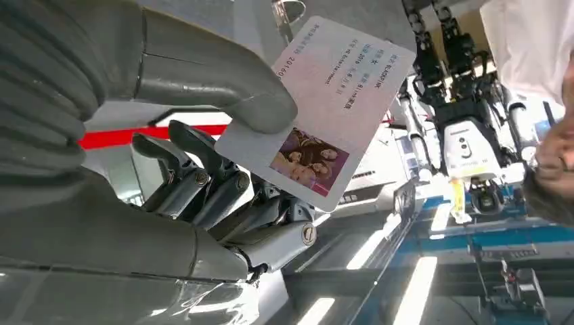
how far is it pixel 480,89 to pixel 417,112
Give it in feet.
1.3 feet
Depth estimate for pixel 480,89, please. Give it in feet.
5.8 feet
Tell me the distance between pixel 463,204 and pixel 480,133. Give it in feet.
1.5 feet
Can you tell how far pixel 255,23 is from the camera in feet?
4.5 feet
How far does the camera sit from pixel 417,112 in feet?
6.7 feet
